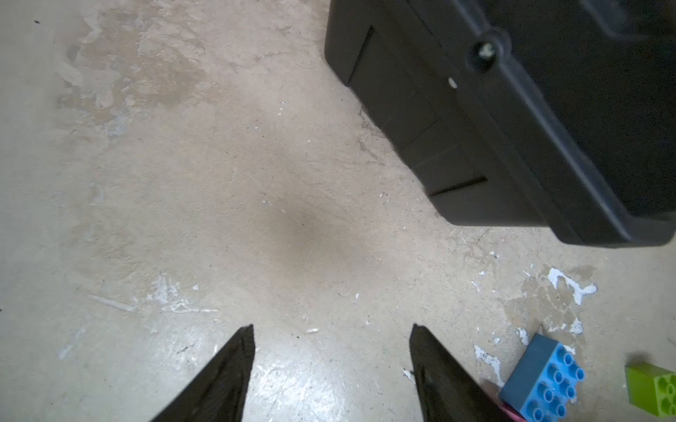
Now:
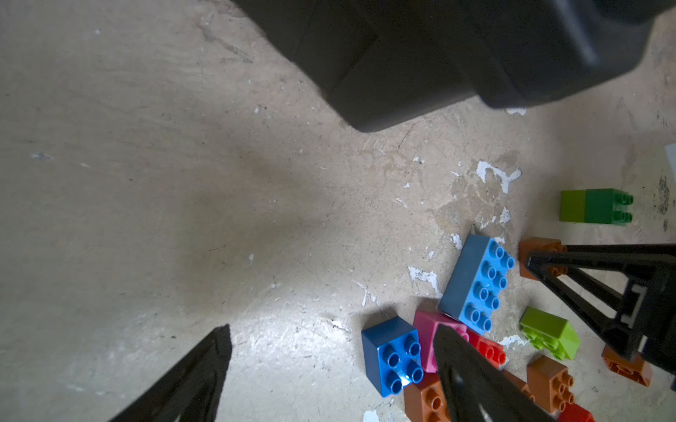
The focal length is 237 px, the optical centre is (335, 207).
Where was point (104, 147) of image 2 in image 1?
[295, 203]
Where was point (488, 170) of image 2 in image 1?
[560, 278]
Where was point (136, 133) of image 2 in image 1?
[312, 198]
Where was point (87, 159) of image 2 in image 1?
[285, 208]
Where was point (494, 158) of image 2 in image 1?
[567, 268]
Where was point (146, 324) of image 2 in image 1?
[286, 321]
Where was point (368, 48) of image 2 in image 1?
[476, 182]
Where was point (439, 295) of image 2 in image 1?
[501, 384]
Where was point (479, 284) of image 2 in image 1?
[543, 384]
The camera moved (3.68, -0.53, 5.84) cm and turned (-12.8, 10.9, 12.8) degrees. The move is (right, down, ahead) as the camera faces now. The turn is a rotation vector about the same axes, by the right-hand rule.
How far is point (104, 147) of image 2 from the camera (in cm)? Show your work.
Same point in image 1: (295, 203)
Lens distortion: small
Corrected for the turn = (295, 203) rotated by (12.8, -10.9, -12.8) degrees = (239, 163)
Shift in x = 239 − 104 = 135 px
Pixels from centre = 239 − 335 = -96 px
Depth = (focal length × move right − pixels from centre × move ahead) ÷ shift = (237 × 3.68 − (-96) × 5.84) ÷ 135 = (872.16 − (-560.64)) ÷ 135 = 1432.8 ÷ 135 = 10.6 cm
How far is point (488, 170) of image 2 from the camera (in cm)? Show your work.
Same point in image 1: (560, 278)
Lens distortion: small
Corrected for the turn = (560, 278) rotated by (12.8, -10.9, -12.8) degrees = (487, 179)
Shift in y = 179 − 170 = 9 px, too small to triangulate
Depth by eye ≈ 20.7 cm
